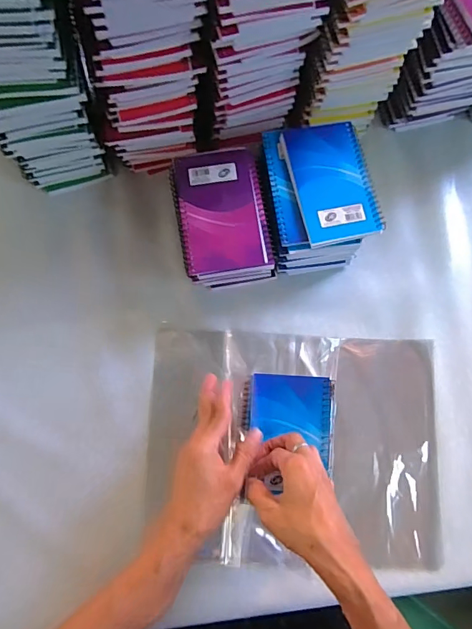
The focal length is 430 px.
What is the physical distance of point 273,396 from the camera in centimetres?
43.4

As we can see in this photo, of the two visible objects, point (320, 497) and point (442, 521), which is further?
point (442, 521)

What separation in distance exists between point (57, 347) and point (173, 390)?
0.15 meters

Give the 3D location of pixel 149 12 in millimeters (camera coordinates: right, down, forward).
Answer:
(-68, -238, 362)

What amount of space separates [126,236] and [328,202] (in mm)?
245

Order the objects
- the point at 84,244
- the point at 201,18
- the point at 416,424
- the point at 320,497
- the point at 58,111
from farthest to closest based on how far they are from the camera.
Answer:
the point at 84,244
the point at 416,424
the point at 58,111
the point at 201,18
the point at 320,497

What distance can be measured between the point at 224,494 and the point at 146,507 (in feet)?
0.46

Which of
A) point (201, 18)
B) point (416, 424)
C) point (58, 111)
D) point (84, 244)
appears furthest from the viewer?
point (84, 244)

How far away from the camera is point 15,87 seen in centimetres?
40.3

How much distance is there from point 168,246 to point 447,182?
14.60 inches

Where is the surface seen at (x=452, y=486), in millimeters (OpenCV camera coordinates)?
(249, 198, 477)

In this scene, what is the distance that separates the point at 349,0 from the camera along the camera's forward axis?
0.37m

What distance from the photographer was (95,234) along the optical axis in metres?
0.54

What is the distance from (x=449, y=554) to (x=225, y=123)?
1.797 ft

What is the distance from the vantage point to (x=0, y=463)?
0.49 meters

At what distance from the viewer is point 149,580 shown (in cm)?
33.5

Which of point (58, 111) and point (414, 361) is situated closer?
point (58, 111)

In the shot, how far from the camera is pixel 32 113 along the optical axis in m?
0.44

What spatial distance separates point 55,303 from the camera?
0.52 m

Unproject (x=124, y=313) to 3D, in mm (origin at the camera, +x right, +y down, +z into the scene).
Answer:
(-132, 1, 518)

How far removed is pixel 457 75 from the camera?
1.639 ft
